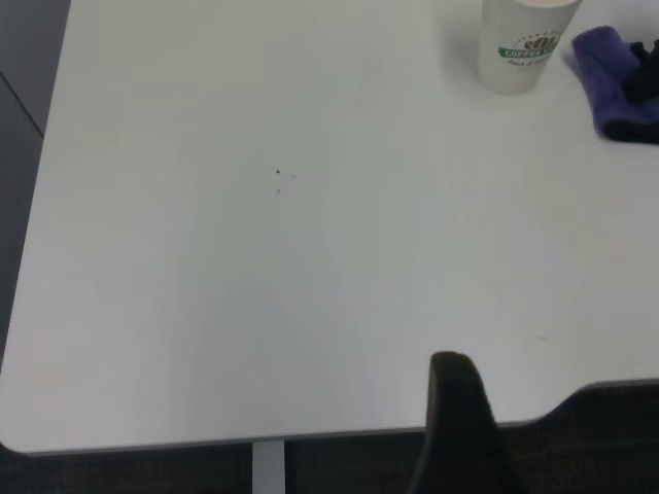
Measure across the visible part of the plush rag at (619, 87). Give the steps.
True size ≈ 11.3 cm
Opposite edges: (602, 27), (635, 141)
Apparent size = √((635 - 602)² + (141 - 27)²) = 119 px
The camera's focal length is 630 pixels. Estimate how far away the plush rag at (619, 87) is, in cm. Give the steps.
Distance from the camera = focal length · true size / apparent size = 630 · 11.3 / 119 = 59.8 cm
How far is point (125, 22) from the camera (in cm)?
66.1
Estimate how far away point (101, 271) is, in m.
0.538
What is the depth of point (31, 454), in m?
0.476
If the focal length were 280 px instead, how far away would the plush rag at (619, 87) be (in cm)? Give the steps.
Distance from the camera = focal length · true size / apparent size = 280 · 11.3 / 119 = 26.6 cm
